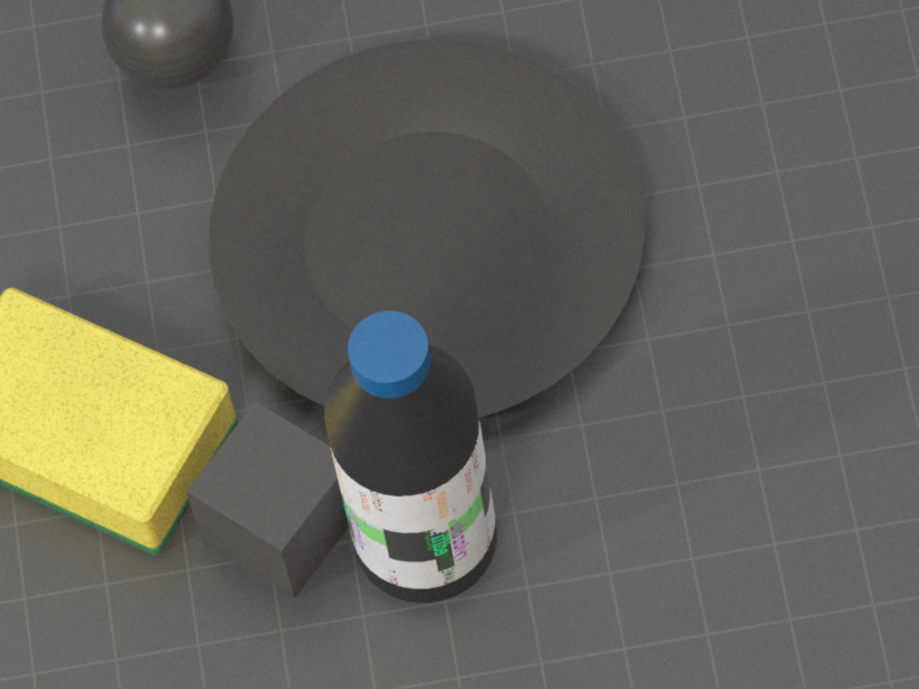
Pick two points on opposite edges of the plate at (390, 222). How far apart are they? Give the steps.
True span ≈ 18.4 cm
Edge pixels: (211, 209), (644, 241)
Span in the image = sqrt((644 - 211)^2 + (241 - 209)^2) = 434 px
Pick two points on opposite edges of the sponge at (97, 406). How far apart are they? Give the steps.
True span ≈ 7.6 cm
Edge pixels: (52, 507), (128, 340)
Span in the image = sqrt((128 - 52)^2 + (507 - 340)^2) = 183 px
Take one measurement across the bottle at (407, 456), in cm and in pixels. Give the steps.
True span ≈ 5.7 cm
Edge pixels: (336, 469), (482, 443)
Span in the image = sqrt((482 - 336)^2 + (469 - 443)^2) = 148 px
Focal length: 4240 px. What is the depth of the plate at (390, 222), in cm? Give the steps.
Depth = focal length * true span / span in the image = 4240 * 18.4 / 434 = 179.8 cm
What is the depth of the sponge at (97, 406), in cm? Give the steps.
Depth = focal length * true span / span in the image = 4240 * 7.6 / 183 = 176.1 cm
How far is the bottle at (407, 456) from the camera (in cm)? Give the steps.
Depth = focal length * true span / span in the image = 4240 * 5.7 / 148 = 163.3 cm
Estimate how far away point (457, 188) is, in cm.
180.0
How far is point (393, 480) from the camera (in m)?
1.61
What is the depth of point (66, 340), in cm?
174.5
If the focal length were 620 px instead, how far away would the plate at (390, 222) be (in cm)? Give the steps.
Depth = focal length * true span / span in the image = 620 * 18.4 / 434 = 26.3 cm
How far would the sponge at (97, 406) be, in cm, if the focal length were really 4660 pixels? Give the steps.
Depth = focal length * true span / span in the image = 4660 * 7.6 / 183 = 193.5 cm
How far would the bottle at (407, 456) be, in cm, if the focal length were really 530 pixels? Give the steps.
Depth = focal length * true span / span in the image = 530 * 5.7 / 148 = 20.4 cm
